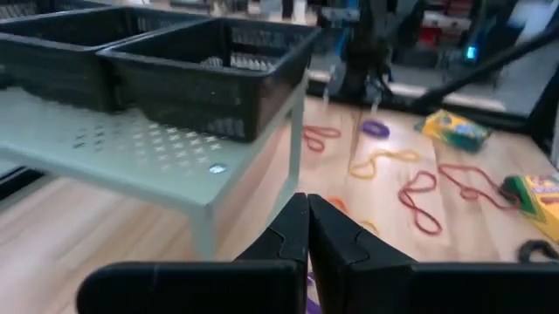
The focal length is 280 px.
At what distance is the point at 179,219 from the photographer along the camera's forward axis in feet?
1.111

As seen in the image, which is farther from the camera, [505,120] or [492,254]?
[505,120]

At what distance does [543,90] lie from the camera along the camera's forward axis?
0.533 m

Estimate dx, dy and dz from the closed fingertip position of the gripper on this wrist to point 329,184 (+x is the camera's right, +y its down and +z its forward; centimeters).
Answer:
(5.8, 1.6, 29.4)

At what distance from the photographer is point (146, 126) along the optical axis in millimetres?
208

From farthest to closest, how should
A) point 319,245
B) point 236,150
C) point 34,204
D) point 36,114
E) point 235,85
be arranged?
point 34,204
point 36,114
point 236,150
point 235,85
point 319,245

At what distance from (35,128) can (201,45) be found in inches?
5.76

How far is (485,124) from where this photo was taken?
57.3 cm

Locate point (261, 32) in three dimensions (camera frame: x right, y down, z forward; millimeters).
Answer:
(-20, -127, 282)

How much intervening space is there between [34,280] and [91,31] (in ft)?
0.806

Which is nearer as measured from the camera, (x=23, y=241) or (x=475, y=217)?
(x=23, y=241)

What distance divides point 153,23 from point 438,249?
407 mm

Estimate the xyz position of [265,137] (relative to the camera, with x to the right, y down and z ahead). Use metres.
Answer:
(-0.012, -0.017, 0.215)

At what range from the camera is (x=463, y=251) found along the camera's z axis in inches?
12.50

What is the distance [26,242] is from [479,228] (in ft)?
1.704

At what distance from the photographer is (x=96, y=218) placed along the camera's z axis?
0.331 meters

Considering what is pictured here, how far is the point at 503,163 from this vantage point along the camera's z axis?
1.549 feet

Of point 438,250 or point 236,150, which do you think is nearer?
point 236,150

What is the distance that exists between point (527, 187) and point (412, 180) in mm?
144

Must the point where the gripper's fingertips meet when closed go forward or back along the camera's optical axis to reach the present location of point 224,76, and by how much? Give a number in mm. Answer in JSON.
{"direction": "forward", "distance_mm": 44}

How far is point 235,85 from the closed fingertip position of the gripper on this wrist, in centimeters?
8.4

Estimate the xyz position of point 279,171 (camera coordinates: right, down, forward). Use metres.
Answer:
(-0.004, 0.017, 0.423)

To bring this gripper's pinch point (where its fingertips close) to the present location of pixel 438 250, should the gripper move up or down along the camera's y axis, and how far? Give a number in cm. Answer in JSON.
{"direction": "down", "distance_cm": 8.4}

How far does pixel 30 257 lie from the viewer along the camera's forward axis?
0.934ft

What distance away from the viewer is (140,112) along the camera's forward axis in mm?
225

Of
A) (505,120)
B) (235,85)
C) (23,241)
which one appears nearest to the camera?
(235,85)

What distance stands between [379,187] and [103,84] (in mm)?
348
